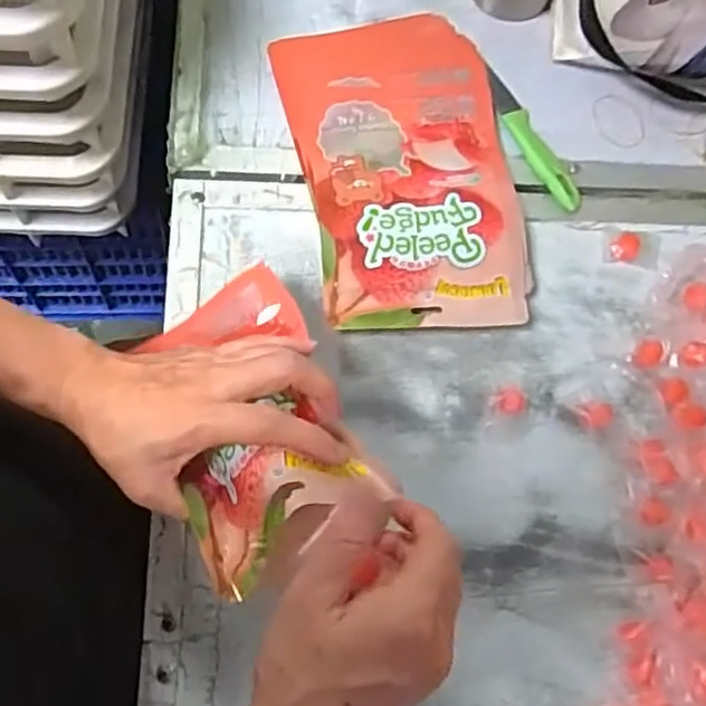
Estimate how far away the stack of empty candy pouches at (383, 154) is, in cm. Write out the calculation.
Opposite edges: (370, 23), (438, 328)
True span: about 26.5 cm
Apparent span = sqrt((438 - 370)^2 + (328 - 23)^2) = 312 px
Focal length: about 710 px
Distance = focal length * true span / apparent span = 710 * 26.5 / 312 = 60.3 cm
